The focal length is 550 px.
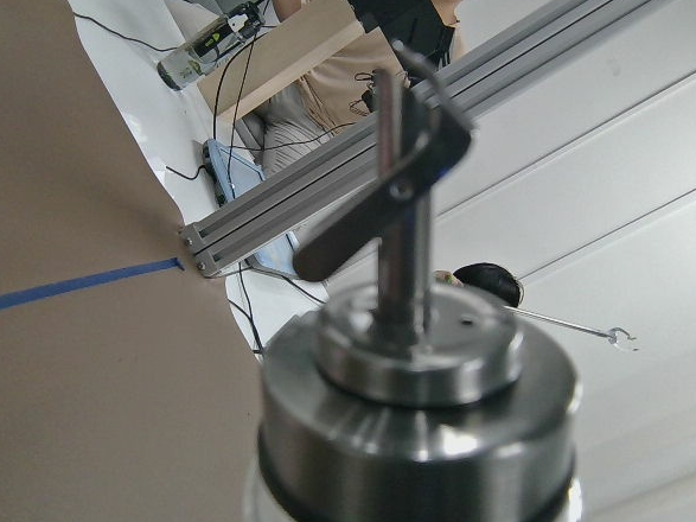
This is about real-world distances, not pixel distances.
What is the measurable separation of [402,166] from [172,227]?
0.54 metres

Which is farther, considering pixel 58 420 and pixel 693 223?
pixel 693 223

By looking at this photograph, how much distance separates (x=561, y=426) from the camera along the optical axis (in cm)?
14.1

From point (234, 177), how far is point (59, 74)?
513 mm

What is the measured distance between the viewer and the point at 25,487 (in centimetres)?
33.5

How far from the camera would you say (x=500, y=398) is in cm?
14.4

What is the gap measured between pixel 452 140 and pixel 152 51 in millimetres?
1159

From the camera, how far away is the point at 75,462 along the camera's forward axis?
0.38 meters

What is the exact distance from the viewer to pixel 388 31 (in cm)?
118.2

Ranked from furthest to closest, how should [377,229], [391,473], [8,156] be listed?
[8,156] > [377,229] > [391,473]

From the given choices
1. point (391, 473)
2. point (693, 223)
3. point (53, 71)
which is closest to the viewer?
point (391, 473)

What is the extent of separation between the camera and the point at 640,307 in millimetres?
2380

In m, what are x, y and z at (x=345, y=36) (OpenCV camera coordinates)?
(-0.005, -0.510, 1.239)

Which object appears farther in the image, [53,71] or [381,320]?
[53,71]

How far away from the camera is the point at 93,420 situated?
40.6 cm

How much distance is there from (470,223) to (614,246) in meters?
0.62

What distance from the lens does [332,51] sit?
127.5 cm

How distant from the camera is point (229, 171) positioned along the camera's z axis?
1097 millimetres

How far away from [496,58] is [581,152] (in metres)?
2.01

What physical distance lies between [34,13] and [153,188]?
23.0 centimetres

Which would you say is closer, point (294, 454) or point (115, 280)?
point (294, 454)

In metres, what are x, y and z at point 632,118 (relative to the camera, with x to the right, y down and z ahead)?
(1.187, -0.597, 2.279)

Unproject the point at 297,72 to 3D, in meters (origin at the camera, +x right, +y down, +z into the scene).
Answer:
(-0.121, -0.445, 1.294)
